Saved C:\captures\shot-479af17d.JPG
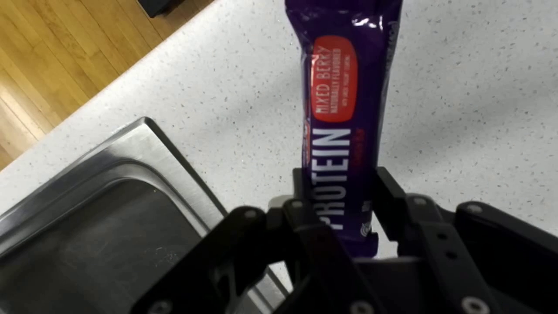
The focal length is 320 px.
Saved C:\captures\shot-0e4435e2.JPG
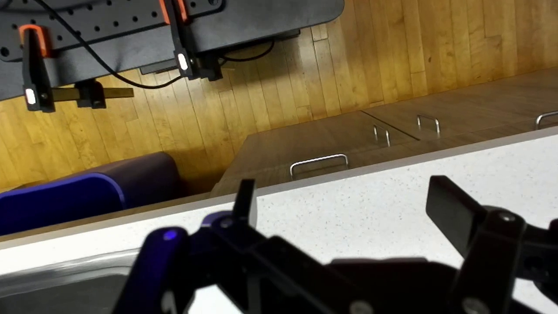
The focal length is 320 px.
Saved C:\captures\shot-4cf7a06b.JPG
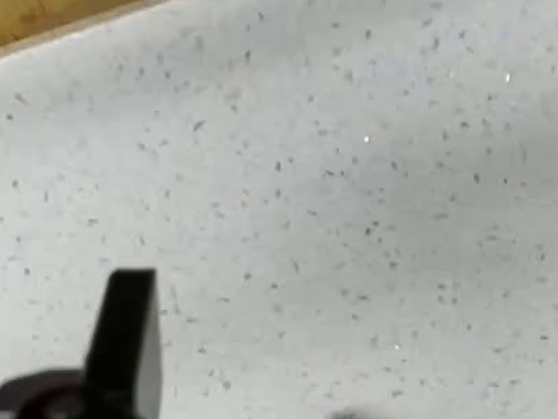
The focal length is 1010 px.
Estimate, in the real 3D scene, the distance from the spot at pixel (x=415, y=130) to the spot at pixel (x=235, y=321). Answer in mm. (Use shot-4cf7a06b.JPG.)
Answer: around 88 millimetres
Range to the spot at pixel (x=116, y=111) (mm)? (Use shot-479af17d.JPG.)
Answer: around 321 millimetres
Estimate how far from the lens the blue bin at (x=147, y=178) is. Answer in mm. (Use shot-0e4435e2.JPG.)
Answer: around 1062 millimetres
